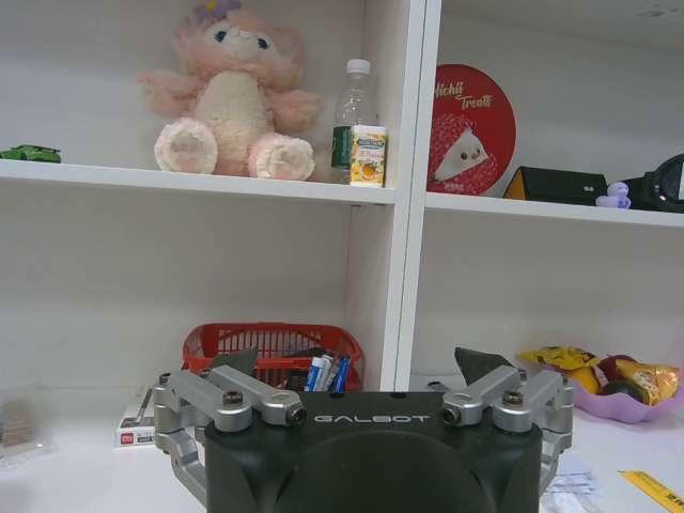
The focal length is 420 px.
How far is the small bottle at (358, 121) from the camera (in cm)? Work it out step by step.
True size ~ 5.6 cm
Opposite edges: (334, 119), (375, 123)
Size in the image = sqrt((375 - 334)**2 + (123 - 119)**2) = 41 px
Distance from the camera = focal length * true size / size in the image = 420 * 5.6 / 41 = 57.4 cm
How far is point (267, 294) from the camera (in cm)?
72.1
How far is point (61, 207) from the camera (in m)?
0.645
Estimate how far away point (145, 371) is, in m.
0.697
